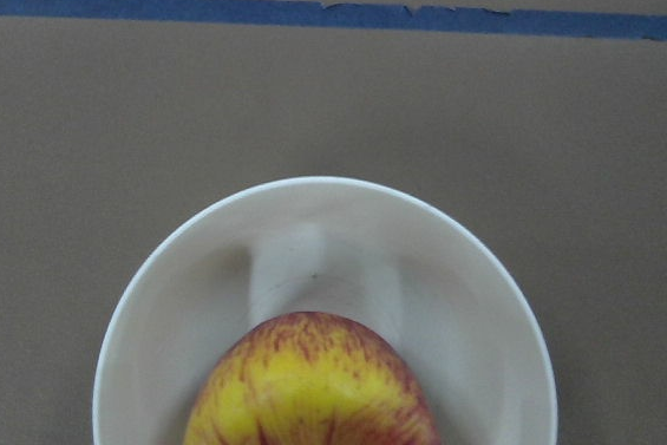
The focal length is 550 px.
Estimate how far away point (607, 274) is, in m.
0.191
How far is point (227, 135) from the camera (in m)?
0.199
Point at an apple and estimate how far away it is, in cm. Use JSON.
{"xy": [311, 379], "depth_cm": 13.5}
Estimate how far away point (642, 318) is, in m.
0.189
